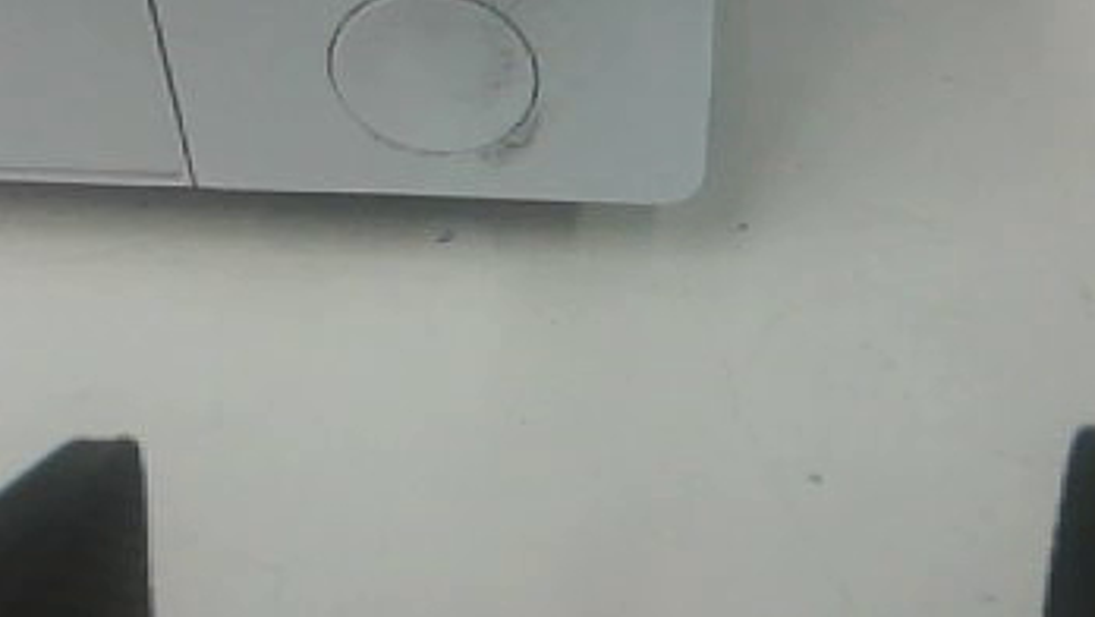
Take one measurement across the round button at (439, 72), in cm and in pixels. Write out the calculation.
Actual span ≈ 3.5 cm
Edges: (331, 72), (536, 72)
Span in the image = 536 − 331 = 205 px
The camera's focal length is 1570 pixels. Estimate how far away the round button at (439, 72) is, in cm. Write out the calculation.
Distance from the camera = focal length × actual span ÷ span in the image = 1570 × 3.5 ÷ 205 = 26.8 cm
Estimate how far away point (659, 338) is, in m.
0.28
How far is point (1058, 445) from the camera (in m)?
0.26
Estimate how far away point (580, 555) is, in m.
0.24
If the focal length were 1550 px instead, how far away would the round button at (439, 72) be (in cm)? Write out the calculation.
Distance from the camera = focal length × actual span ÷ span in the image = 1550 × 3.5 ÷ 205 = 26.5 cm
